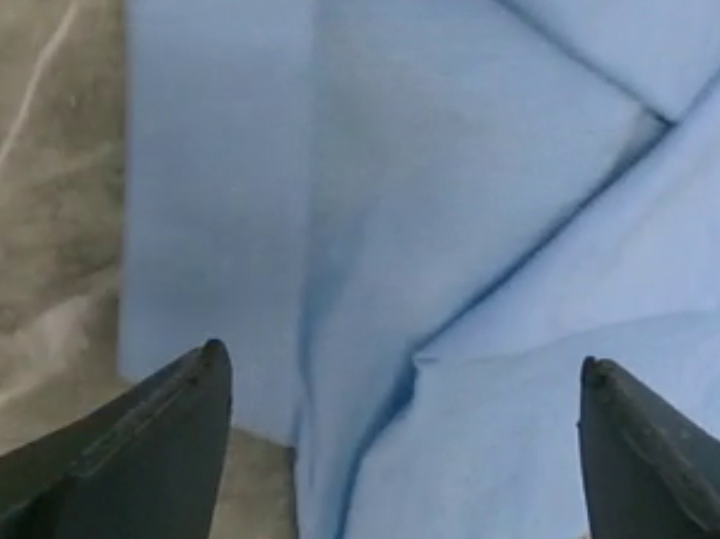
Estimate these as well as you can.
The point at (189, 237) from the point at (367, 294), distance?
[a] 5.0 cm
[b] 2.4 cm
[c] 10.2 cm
[a]
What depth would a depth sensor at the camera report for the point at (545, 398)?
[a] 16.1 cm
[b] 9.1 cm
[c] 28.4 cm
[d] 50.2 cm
[c]
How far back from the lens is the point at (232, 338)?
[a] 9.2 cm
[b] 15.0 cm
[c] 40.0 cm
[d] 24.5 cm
[d]
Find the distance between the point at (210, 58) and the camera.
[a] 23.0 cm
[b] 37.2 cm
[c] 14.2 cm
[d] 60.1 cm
[a]
